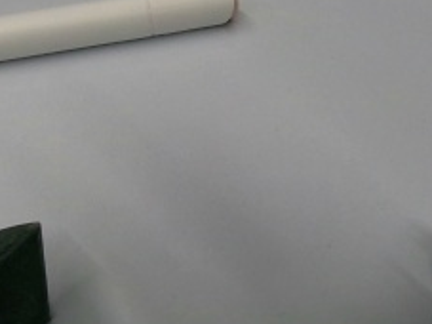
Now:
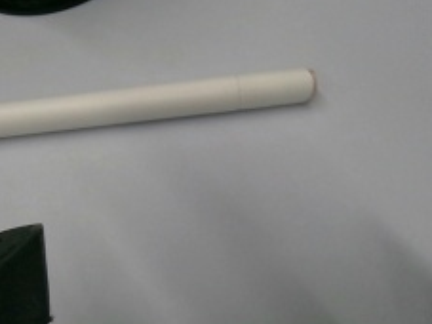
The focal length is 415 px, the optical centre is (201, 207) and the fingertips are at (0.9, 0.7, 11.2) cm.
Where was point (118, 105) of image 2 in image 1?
[6, 37]
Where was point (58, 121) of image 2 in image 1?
out of view
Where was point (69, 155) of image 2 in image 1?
out of view
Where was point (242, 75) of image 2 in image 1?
out of view
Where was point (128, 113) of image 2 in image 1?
[20, 46]
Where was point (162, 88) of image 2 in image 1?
[59, 14]
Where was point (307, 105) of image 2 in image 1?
[229, 27]
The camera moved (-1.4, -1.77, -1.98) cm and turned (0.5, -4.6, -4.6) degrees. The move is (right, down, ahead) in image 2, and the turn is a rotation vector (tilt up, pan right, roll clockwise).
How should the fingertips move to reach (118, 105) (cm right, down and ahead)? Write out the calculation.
Match in image 1: (6, 37)
Lens distortion: small
Without the rotation = (6, 37) rotated by (-0.5, 4.6, 4.6) degrees = (59, 33)
Parallax in y = 33 - 105 = -72 px
Pixels from centre = 33 - 207 = -174 px
Depth = (focal length · move down - pixels from centre · move ahead) / parallax = (415 · (-1.77) - (-174) · (-1.98)) / (-72) = (-734.55 - 344.52) / (-72) = -1079.07 / (-72) = 15.0 cm
Right of the camera = (x - centre x) · depth / focal length = (118 - 201) · 15.0 / 415 = -3.0 cm
Down from the camera = (y - centre y) · depth / focal length = (105 - 207) · 15.0 / 415 = -3.7 cm
Offset = (right, down, depth) - fingertips = (-3.0, -3.7, 15.0) - (0.9, 0.7, 11.2) = (-3.9, -4.4, 3.8) cm
Between the fingers? no
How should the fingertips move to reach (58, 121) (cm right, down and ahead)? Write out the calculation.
Match in image 1: out of view, so can't triangulate
Estimated depth ≈ 14.5 cm
Right of the camera = (x - centre x) · depth / focal length = (58 - 201) · 14.5 / 415 = -5.0 cm
Down from the camera = (y - centre y) · depth / focal length = (121 - 207) · 14.5 / 415 = -3.0 cm
Offset = (right, down, depth) - fingertips = (-5.0, -3.0, 14.5) - (0.9, 0.7, 11.2) = (-5.9, -3.7, 3.3) cm
Between the fingers? no
